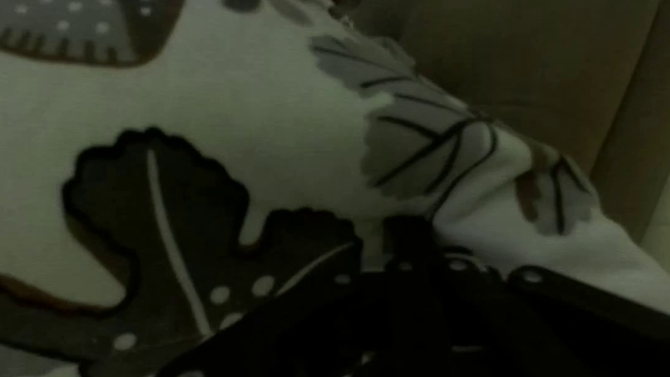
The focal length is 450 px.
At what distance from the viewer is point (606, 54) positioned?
0.291 m

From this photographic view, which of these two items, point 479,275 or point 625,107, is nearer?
point 479,275

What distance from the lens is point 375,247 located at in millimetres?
155

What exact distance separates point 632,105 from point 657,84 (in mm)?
28

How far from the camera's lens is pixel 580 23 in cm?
29.3

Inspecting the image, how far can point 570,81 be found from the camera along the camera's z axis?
28.7 centimetres

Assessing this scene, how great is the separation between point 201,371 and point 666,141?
0.352 m

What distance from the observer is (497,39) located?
313mm

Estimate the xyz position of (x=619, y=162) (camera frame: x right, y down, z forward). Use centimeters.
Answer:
(18.8, -1.7, 30.4)

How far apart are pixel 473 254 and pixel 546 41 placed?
21.1 centimetres

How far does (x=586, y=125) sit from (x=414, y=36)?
160 millimetres

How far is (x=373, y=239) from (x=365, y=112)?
4.5cm

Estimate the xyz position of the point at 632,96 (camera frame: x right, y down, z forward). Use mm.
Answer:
(198, -61, 307)

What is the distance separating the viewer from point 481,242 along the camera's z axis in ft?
0.471

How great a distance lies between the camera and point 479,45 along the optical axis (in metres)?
0.321

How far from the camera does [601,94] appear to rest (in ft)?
0.949

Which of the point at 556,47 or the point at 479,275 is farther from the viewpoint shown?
the point at 556,47

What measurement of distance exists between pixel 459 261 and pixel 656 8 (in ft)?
0.940

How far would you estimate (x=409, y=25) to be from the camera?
39.7 centimetres

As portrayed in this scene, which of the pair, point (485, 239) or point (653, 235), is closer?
point (485, 239)

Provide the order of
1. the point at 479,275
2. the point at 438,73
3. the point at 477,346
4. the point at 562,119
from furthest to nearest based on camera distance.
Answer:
1. the point at 438,73
2. the point at 562,119
3. the point at 479,275
4. the point at 477,346

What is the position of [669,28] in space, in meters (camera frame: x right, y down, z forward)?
(0.230, -0.110, 0.318)

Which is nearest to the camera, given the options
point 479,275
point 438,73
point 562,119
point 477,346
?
point 477,346
